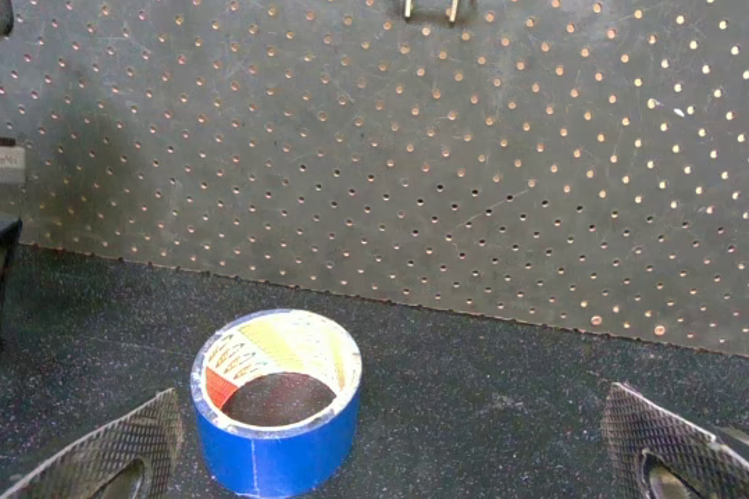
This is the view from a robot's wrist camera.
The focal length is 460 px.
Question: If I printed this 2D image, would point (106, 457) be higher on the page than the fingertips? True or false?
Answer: False.

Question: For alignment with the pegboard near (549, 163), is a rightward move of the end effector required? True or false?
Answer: True.

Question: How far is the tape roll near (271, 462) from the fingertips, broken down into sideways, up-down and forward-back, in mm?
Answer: It's 58 mm to the left, 112 mm down and 66 mm forward.

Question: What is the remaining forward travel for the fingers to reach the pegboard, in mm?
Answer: About 240 mm along the axis.

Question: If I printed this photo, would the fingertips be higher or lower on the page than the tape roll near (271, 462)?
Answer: In the photo, the fingertips appear higher than the tape roll near (271, 462).

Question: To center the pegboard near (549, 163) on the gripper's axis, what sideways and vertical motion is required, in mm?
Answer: To center the pegboard near (549, 163) on the tool axis, the gripper moves 105 mm to the right and 22 mm down.

